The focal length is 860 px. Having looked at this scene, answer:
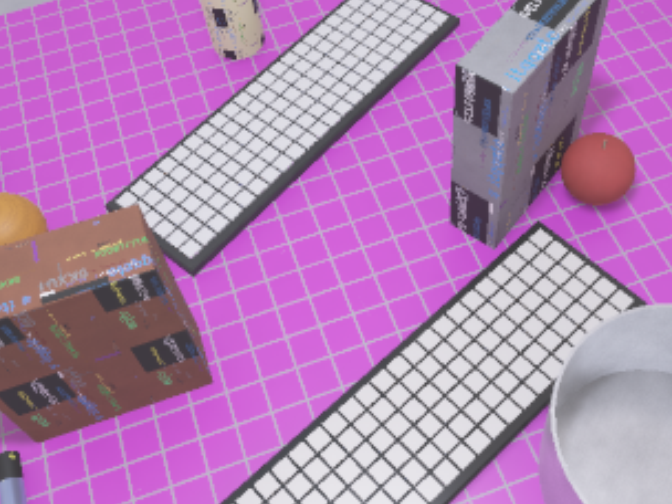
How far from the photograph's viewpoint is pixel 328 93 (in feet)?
3.10

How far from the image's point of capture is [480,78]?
662 mm

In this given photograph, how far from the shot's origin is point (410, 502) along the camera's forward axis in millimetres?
701

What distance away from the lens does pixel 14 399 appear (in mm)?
702

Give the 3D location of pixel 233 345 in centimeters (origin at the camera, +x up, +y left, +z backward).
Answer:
(-8.7, 9.6, -81.0)

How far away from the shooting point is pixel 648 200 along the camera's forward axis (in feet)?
2.80

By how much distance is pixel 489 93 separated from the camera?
66.8cm

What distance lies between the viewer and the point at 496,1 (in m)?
1.02

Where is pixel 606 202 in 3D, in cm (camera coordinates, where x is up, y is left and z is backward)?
(4.8, -26.2, -82.7)

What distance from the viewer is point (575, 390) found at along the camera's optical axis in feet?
2.45

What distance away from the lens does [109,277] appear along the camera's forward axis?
62.0 centimetres

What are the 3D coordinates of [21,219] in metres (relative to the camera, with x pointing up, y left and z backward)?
(0.031, 0.298, -0.828)

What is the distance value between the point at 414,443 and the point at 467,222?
22.6 cm
